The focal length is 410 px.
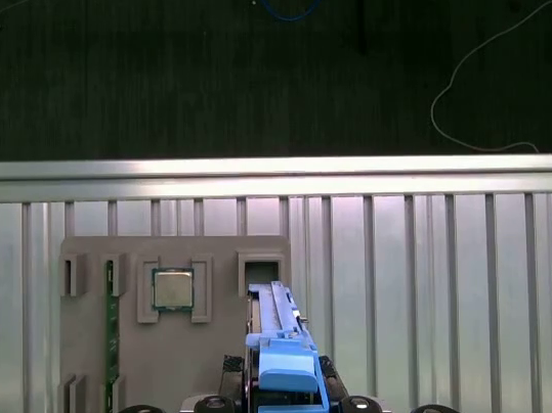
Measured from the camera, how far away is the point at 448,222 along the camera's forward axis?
1.290 ft

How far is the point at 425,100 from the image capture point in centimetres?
124.8

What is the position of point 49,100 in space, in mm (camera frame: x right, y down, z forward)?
(-662, -310, 1140)

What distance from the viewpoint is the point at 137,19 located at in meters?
1.164

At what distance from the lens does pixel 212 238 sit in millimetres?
364

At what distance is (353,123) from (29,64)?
974mm

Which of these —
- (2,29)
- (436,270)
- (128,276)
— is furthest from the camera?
(2,29)

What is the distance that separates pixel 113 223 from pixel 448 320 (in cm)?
32.6

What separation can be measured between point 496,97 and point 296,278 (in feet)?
3.883

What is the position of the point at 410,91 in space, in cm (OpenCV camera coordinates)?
(40.7, -35.1, 124.3)

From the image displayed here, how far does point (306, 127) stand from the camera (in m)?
1.208

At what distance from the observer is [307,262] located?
38.0 centimetres

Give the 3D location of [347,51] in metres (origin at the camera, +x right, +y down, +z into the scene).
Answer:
(0.216, -0.469, 1.225)

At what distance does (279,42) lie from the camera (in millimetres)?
1203

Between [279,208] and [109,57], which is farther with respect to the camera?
[109,57]

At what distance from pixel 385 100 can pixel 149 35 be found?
2.406ft

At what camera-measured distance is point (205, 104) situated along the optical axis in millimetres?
1179

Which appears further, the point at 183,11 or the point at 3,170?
the point at 183,11

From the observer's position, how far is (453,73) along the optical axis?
1.259 metres

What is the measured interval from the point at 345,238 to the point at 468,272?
12.3 centimetres

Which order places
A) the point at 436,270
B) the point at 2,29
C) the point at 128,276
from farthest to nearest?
1. the point at 2,29
2. the point at 436,270
3. the point at 128,276

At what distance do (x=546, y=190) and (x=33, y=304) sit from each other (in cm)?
49.5
